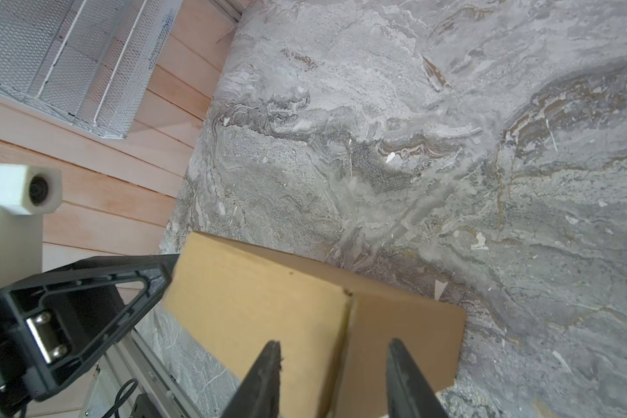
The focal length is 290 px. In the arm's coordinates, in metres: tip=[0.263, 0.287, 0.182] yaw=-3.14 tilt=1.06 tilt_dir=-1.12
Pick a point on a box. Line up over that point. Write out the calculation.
Box: at (296, 318)
Spot straight below the gripper: (367, 351)
Error right in the picture ≈ -0.027 m
Error up in the picture ≈ 0.012 m
Picture right, in the arm's axes = (cos(yaw), sin(yaw)) = (cos(-3.14), sin(-3.14)) = (-1.000, -0.002)
Picture up, in the arm's axes = (-sin(yaw), cos(yaw)) = (0.002, -1.000)
Move = error right · picture right + error up · picture up = -0.027 · (-1.000, -0.002) + 0.012 · (0.002, -1.000) = (0.027, -0.012) m
Target = tip + move = (0.263, 0.287) + (0.027, -0.012) = (0.290, 0.275) m
Distance to move = √(0.027² + (-0.012)²) = 0.030 m
Lined up before moving (within 0.02 m)? 0.030 ≥ 0.02, so no
